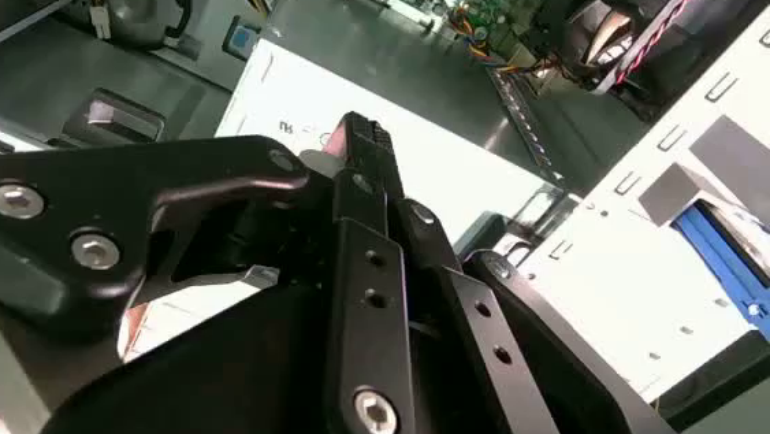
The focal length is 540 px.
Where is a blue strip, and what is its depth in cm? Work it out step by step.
Location: (718, 253)
Endpoints: (719, 282), (748, 259)
Span in pixels = sqrt((748 - 719)^2 + (282 - 259)^2) = 37 px
Physical span: about 2.1 cm
Depth = focal length * physical span / span in pixels = 540 * 2.1 / 37 = 30.6 cm
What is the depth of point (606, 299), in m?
0.467
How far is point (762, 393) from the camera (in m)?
1.643
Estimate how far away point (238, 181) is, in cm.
10.2
